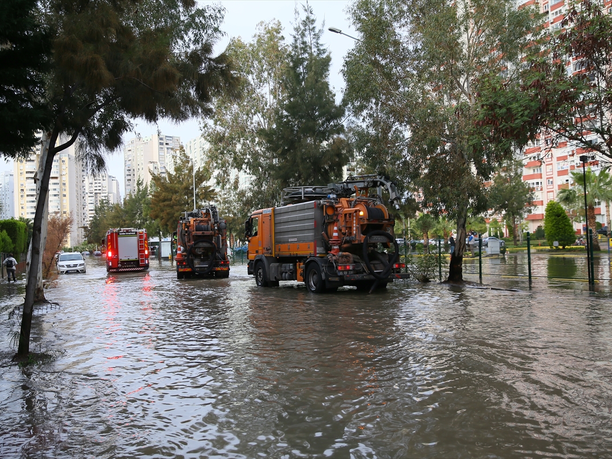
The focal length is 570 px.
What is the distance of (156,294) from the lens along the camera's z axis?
2014 cm

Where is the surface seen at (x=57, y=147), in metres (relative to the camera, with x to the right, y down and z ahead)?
(-4.08, -1.34, 9.33)

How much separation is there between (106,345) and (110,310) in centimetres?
596

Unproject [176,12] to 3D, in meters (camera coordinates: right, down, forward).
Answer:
(-3.32, -5.57, 14.55)

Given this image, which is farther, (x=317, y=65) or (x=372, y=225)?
(x=317, y=65)

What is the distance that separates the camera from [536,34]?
1615 cm

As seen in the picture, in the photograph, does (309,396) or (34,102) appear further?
(34,102)

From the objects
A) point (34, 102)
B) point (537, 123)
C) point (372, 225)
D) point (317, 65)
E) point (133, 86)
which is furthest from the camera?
point (317, 65)

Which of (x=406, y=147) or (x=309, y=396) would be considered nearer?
(x=309, y=396)

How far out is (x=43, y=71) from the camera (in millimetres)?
7403

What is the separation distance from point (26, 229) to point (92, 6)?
43260 mm

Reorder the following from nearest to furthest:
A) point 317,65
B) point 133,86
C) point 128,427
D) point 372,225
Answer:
point 128,427, point 133,86, point 372,225, point 317,65

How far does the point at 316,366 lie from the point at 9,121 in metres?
4.83

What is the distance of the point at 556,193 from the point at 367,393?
242ft

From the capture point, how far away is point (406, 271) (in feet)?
75.3

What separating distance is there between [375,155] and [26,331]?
50.9 feet

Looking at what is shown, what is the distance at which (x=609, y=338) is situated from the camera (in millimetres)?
8960

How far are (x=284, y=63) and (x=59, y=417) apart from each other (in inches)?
1260

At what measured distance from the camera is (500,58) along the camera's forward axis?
1928 centimetres

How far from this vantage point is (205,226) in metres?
28.0

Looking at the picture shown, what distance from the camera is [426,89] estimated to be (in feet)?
65.4

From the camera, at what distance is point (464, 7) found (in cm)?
1953

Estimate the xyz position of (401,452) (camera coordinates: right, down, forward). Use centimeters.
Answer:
(77, 178, 450)
